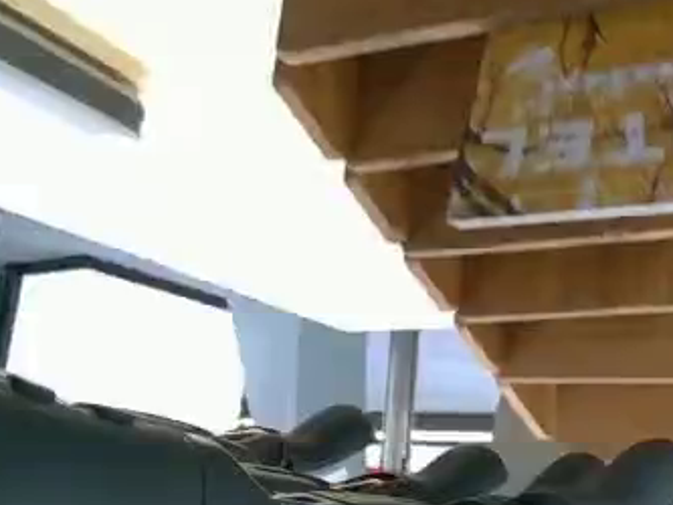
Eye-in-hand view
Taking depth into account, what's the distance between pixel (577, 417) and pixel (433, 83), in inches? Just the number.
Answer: 4.1
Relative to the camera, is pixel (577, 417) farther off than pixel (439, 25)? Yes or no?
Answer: yes
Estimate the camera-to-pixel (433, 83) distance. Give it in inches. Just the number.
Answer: 6.4
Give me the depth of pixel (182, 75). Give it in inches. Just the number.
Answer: 13.3
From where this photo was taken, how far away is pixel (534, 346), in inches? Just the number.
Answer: 8.3
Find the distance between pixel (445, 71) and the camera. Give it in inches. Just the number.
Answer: 6.4
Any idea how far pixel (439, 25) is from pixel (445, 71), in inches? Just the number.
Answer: 1.3
